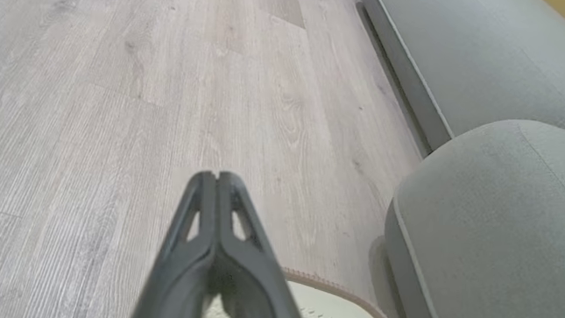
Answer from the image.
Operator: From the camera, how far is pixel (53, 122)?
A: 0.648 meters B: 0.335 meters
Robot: A
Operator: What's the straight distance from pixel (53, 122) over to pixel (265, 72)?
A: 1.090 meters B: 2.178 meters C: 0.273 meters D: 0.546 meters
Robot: D
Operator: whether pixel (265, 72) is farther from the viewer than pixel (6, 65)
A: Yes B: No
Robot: A
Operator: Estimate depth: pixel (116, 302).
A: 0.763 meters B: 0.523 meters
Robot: B
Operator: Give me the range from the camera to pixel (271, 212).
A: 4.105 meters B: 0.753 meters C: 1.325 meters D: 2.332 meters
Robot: B
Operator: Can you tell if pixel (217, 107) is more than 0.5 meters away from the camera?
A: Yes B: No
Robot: A
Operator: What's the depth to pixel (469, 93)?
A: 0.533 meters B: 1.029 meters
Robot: B
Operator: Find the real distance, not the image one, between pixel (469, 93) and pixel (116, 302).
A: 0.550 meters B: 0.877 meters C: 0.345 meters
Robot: B
